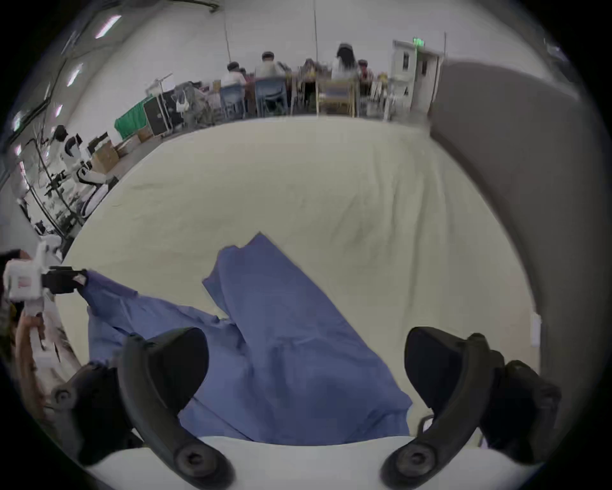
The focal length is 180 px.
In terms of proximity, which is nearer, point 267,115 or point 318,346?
point 318,346

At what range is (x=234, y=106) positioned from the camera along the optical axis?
267.8 centimetres

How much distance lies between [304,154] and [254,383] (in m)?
0.619

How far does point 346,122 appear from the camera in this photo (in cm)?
83.6

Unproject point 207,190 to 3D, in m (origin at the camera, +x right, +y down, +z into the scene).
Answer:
(-0.290, -0.162, 0.469)

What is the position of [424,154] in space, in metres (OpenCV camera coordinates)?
(0.487, -0.374, 0.582)

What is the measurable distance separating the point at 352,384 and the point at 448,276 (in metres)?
0.256

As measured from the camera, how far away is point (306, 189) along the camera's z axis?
0.435m

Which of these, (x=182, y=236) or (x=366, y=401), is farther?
(x=182, y=236)

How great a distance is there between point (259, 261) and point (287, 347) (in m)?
0.154

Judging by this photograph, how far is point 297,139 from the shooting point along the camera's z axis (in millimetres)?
659

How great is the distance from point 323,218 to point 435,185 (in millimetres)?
385

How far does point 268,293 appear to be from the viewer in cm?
27.4

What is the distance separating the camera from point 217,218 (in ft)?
1.280

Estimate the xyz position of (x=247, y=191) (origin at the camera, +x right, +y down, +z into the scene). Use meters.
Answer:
(-0.152, -0.140, 0.444)

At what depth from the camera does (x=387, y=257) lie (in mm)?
305

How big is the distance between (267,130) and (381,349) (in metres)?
0.938

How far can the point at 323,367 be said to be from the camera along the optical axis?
0.674 ft

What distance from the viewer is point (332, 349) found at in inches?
8.60

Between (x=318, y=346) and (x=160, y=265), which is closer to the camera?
(x=318, y=346)

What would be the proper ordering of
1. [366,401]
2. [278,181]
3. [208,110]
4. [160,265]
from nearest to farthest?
[366,401], [160,265], [278,181], [208,110]

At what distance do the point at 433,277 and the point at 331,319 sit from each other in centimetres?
20.2

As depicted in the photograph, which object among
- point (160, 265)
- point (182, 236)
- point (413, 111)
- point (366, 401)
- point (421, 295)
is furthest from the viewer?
point (413, 111)
